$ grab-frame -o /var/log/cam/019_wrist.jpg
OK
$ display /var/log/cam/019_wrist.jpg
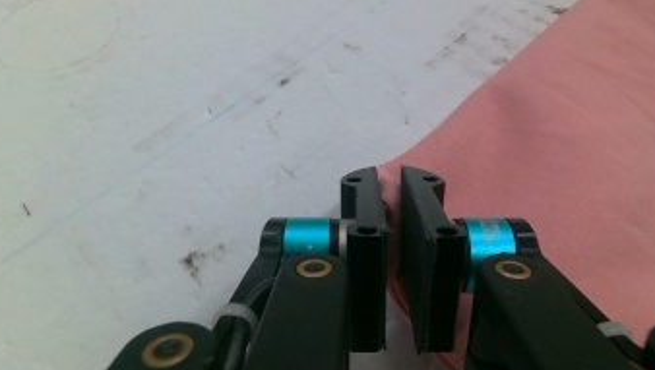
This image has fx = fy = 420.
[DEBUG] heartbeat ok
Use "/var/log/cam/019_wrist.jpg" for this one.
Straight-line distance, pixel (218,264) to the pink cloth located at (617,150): 4.9 inches.
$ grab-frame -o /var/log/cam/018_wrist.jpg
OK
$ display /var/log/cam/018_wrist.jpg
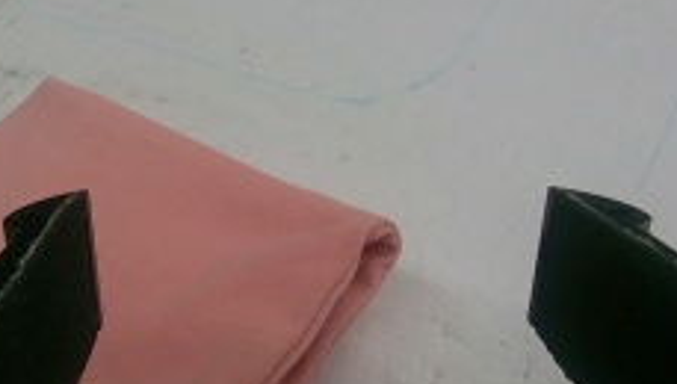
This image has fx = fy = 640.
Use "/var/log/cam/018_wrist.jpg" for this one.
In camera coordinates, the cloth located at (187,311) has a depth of 6.6 inches.
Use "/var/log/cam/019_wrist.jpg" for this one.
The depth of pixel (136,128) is 6.0 inches.
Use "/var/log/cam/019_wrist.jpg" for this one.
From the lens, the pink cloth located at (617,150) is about 4.8 inches away.
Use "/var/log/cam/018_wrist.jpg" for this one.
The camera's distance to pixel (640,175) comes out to 7.6 inches.
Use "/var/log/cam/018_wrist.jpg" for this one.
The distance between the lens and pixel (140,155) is 8.4 inches.
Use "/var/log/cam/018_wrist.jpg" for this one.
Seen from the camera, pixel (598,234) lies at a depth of 3.7 inches.
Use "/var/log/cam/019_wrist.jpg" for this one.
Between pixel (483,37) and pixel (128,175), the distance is 5.7 inches.
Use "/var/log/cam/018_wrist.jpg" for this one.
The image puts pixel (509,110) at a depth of 8.6 inches.
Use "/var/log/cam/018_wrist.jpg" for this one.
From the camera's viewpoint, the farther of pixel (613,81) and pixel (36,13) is pixel (36,13).
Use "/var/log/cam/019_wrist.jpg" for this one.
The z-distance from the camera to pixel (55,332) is 4.6 inches.
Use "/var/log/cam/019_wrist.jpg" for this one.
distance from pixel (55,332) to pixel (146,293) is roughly 1.0 inches
